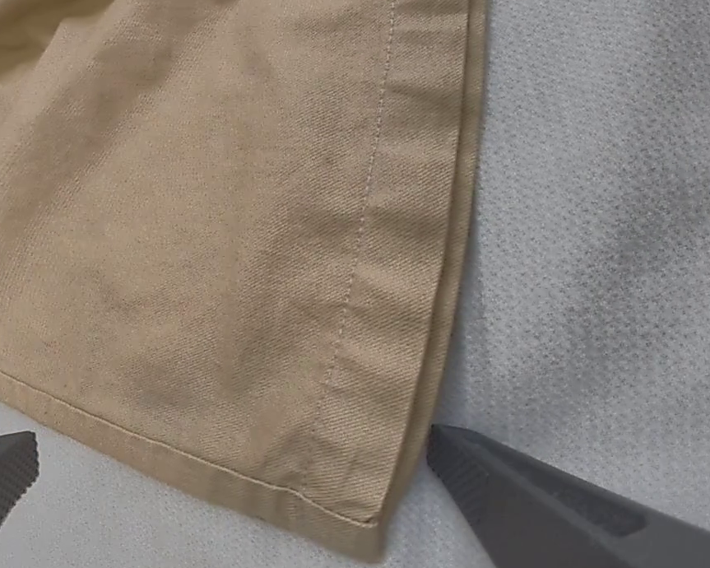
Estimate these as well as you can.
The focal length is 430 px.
Compute the depth of the spot at pixel <194, 235> in camera coordinates. Use mm. A rough figure will do. Return JSON. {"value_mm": 116}
Which sits further from the lens, the spot at pixel <365, 303> or the spot at pixel <85, 453>? Return JSON. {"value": "spot at pixel <85, 453>"}
Estimate depth: the spot at pixel <210, 566>. Use mm. A rough figure will do. Return JSON. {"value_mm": 104}
Please tell me the depth of the spot at pixel <258, 55> as seen from the camera. Use mm. A rough figure will do. Return JSON. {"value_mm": 114}
What's the depth of the spot at pixel <324, 180> in this frame? Use mm. A rough figure will do. Return JSON. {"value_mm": 105}
